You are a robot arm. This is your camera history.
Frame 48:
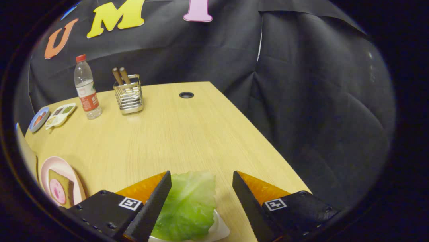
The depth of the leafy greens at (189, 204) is 0.140 m.
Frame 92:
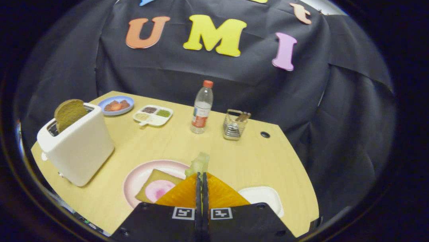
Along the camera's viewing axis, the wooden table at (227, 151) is 0.445 m out.
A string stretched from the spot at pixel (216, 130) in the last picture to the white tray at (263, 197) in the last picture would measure 0.358 m.
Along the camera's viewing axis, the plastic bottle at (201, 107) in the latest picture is 0.439 m out.
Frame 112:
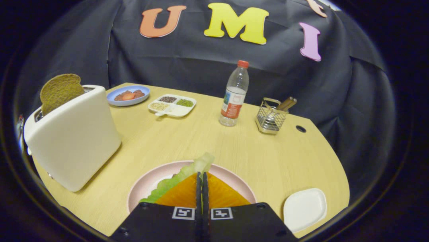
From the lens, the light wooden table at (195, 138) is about 0.343 m away.
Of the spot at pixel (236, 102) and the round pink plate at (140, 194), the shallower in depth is the round pink plate at (140, 194).
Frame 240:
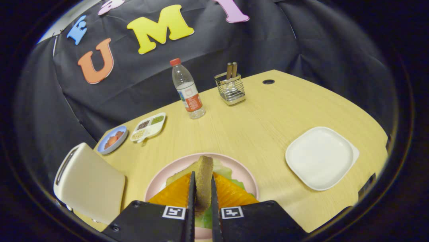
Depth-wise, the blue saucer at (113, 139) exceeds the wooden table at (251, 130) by 0.136 m.
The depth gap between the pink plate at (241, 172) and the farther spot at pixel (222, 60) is 0.480 m.
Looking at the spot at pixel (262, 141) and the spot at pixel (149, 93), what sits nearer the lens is the spot at pixel (262, 141).
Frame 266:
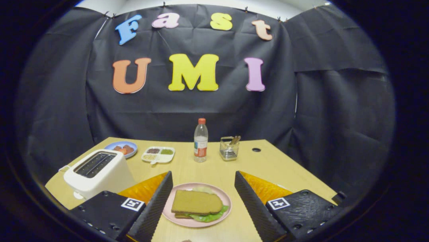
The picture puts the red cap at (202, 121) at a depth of 0.536 m.
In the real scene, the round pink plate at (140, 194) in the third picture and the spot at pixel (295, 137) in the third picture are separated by 0.485 m, point to point.
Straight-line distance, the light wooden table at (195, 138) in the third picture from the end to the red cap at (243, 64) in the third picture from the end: 0.264 m.
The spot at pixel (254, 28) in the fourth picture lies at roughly 0.577 m from the camera.
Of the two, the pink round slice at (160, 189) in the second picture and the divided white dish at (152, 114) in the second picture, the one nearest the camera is the pink round slice.
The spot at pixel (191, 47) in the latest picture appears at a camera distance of 0.780 m.
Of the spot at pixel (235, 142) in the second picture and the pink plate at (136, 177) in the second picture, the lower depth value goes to the pink plate at (136, 177) in the second picture.
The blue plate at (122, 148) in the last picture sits 0.547 m from the camera.
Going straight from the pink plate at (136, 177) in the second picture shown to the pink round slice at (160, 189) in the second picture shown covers 0.095 m.
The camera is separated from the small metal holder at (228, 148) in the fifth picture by 0.573 m.
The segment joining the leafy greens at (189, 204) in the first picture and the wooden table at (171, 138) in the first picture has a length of 0.167 m.
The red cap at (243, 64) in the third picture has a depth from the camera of 0.307 m.
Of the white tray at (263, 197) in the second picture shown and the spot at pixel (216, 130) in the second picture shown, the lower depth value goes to the white tray at (263, 197) in the second picture shown.
